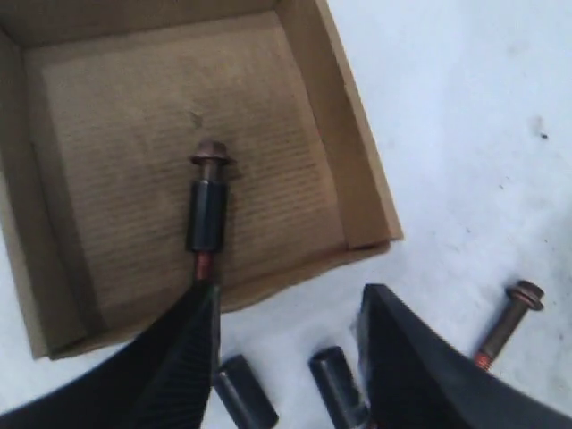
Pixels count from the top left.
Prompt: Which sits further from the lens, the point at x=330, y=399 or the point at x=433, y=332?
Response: the point at x=330, y=399

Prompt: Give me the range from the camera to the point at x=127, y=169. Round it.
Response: 0.22 metres

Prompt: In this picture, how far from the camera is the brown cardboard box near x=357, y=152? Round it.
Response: 0.21 metres

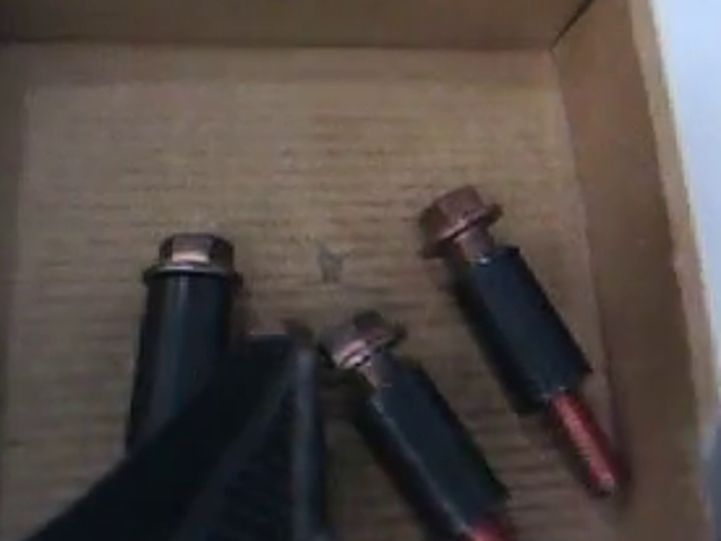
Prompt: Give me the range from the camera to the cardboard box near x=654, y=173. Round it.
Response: 0.28 metres

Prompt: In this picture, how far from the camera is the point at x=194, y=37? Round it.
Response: 0.31 metres

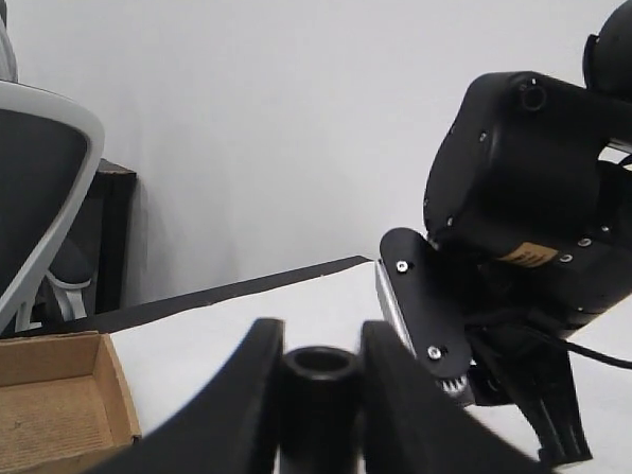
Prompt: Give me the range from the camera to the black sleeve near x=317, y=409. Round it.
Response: 0.10 metres

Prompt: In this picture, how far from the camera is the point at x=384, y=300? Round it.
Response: 0.26 metres

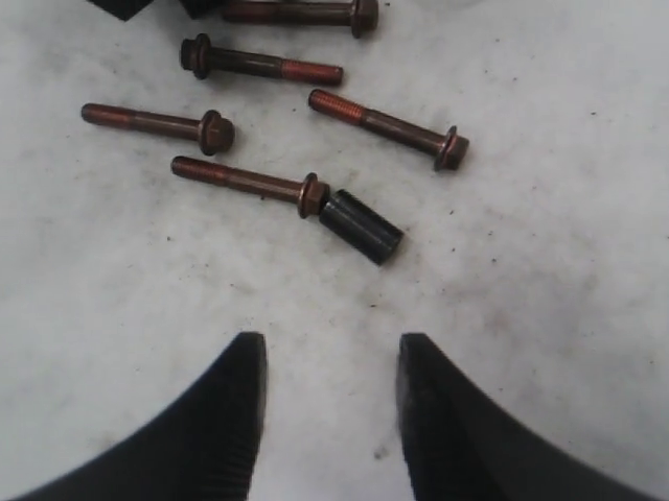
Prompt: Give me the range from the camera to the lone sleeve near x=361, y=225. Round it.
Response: 0.22 metres

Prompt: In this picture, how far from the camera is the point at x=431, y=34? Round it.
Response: 0.24 metres

